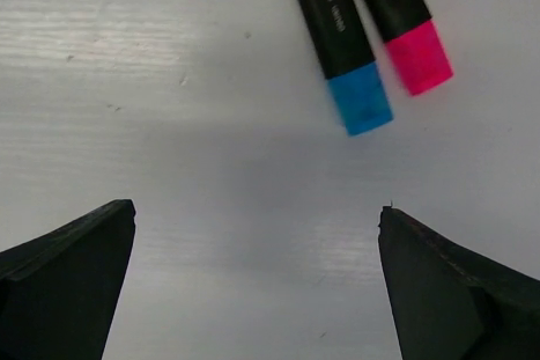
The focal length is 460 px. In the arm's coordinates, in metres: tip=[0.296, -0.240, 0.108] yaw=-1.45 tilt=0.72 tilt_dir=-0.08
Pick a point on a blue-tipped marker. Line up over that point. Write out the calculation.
Blue-tipped marker: pixel (336, 26)
Going straight down, the gripper lands at: (231, 163)
Offset right in the image ≈ 0.050 m
Offset up in the image ≈ 0.069 m
Image right, in the arm's axes = (cos(yaw), sin(yaw)) = (cos(-1.45), sin(-1.45)) = (0.121, -0.993)
Image up, in the arm's axes = (-sin(yaw), cos(yaw)) = (0.993, 0.121)
Move = offset right * image right + offset up * image up = 0.050 * (0.121, -0.993) + 0.069 * (0.993, 0.121) = (0.075, -0.041) m
Target = tip + move = (0.296, -0.240) + (0.075, -0.041) = (0.371, -0.281) m
Distance to move = sqrt(0.075^2 + (-0.041)^2) = 0.085 m
Lined up before moving (within 0.02 m)? 0.085 >= 0.02, so no
